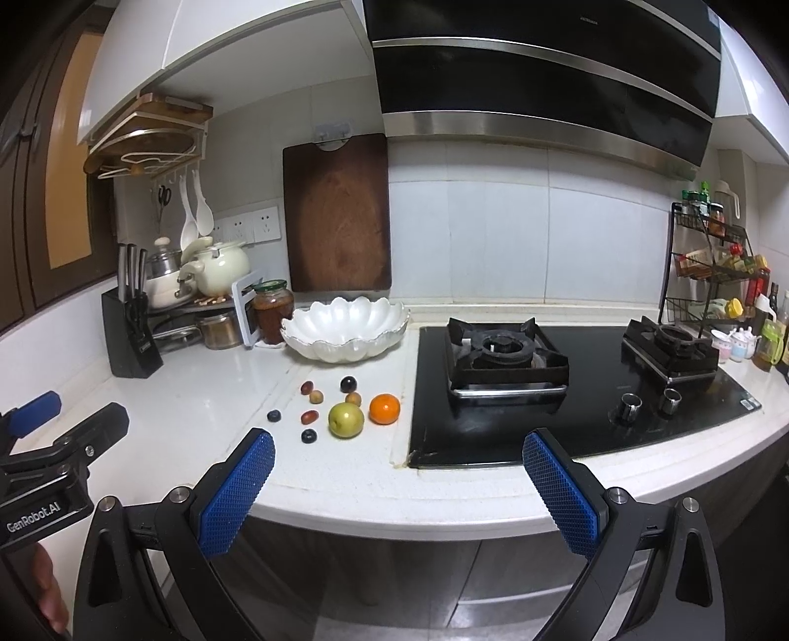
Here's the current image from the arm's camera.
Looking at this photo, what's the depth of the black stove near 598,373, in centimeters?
49.5 cm

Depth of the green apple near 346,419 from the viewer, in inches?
15.1 in

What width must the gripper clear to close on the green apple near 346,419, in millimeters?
48 mm

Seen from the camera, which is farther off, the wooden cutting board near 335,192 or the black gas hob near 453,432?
The wooden cutting board

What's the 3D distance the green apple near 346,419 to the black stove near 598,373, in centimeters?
46.8 cm

